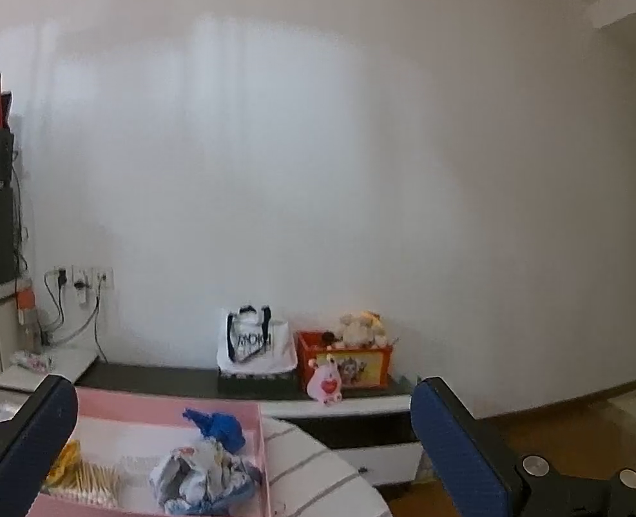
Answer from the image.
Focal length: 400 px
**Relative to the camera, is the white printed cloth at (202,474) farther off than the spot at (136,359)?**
No.

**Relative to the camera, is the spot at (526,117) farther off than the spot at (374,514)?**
Yes.

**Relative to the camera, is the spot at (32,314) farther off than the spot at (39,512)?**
Yes.

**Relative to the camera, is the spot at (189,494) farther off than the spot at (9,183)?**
No.

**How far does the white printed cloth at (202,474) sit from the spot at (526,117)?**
Approximately 222.2 centimeters.

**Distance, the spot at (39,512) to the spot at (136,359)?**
Approximately 143.6 centimeters.

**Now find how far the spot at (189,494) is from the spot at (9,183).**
Approximately 163.0 centimeters.

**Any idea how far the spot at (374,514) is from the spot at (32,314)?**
Approximately 163.9 centimeters.

